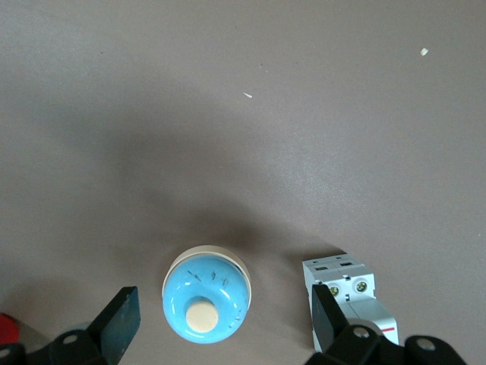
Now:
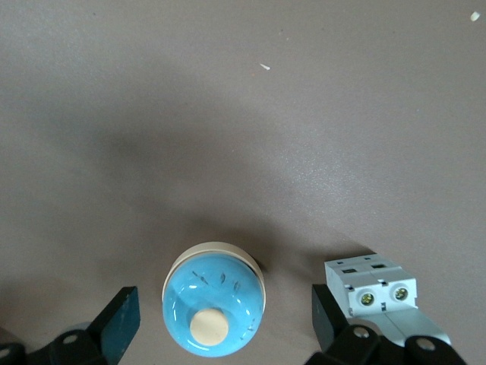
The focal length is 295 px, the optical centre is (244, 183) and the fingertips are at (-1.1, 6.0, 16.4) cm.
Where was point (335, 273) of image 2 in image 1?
[309, 270]
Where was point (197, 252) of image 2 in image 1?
[191, 254]
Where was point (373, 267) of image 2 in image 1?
[341, 265]
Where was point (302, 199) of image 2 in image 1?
[282, 207]
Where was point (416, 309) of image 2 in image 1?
[374, 299]
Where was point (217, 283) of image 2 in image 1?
[209, 280]
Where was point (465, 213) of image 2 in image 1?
[422, 217]
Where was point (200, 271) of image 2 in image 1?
[194, 270]
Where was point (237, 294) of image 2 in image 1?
[225, 289]
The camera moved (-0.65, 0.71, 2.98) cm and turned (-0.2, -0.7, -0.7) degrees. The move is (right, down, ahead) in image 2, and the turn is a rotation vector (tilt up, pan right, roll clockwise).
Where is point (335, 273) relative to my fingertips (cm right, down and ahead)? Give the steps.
Same point in image 1: (309, 270)
Lens distortion: small
With the camera's turn undone = (309, 270) rotated by (0.2, 0.7, 0.7) degrees = (312, 270)
Shift in x = 312 - 335 = -23 px
Pixels from centre = 312 - 244 = 68 px
Depth = (focal length * move right - pixels from centre * move ahead) / shift = (295 * (-0.65) - 68 * 2.98) / (-23) = (-191.75 - 202.64) / (-23) = -394.39 / (-23) = 17.1 cm
Right of the camera = (x - centre x) * depth / focal length = (335 - 244) * 17.1 / 295 = 5.3 cm
Down from the camera = (y - centre y) * depth / focal length = (273 - 183) * 17.1 / 295 = 5.2 cm
From the fingertips = (right, down, depth) - fingertips = (5.3, 5.2, 17.1) - (-1.1, 6.0, 16.4) = (6.4, -0.8, 0.7) cm
Would closing now pinch that exact spot? no
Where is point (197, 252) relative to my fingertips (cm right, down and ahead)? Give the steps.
Same point in image 1: (191, 254)
Lens distortion: small
With the camera's turn undone = (191, 254) rotated by (0.2, 0.7, 0.7) degrees = (194, 252)
Shift in x = 194 - 197 = -3 px, too small to triangulate
Depth by eye ≈ 17.6 cm
Right of the camera = (x - centre x) * depth / focal length = (197 - 244) * 17.6 / 295 = -2.8 cm
Down from the camera = (y - centre y) * depth / focal length = (252 - 183) * 17.6 / 295 = 4.1 cm
From the fingertips = (right, down, depth) - fingertips = (-2.8, 4.1, 17.6) - (-1.1, 6.0, 16.4) = (-1.7, -1.9, 1.2) cm
Would closing now pinch that exact spot? maybe
